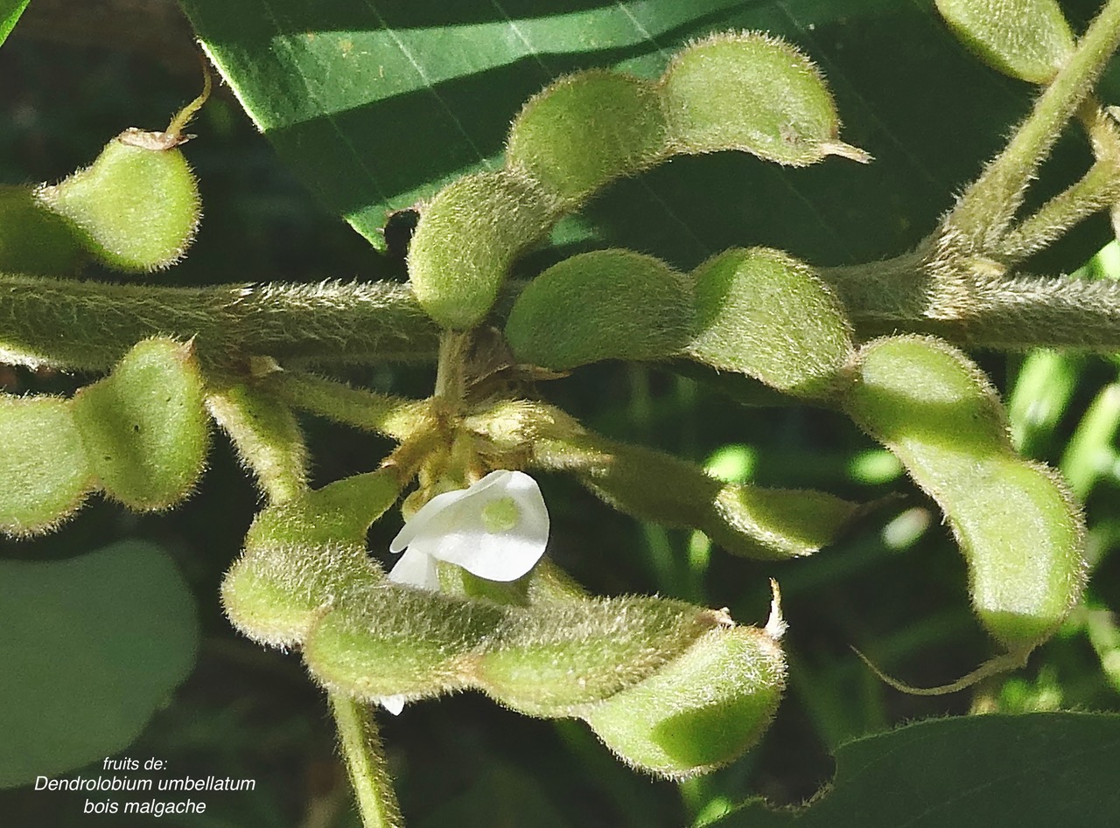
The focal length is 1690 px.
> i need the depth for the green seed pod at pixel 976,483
9.8 cm, roughly.
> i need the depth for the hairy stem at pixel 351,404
10.0 cm, roughly.
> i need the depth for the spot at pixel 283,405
10.3 cm, roughly.
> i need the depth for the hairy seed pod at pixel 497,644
8.5 cm, roughly.
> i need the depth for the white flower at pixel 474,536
9.3 cm, roughly.
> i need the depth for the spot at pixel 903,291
10.9 cm, roughly.
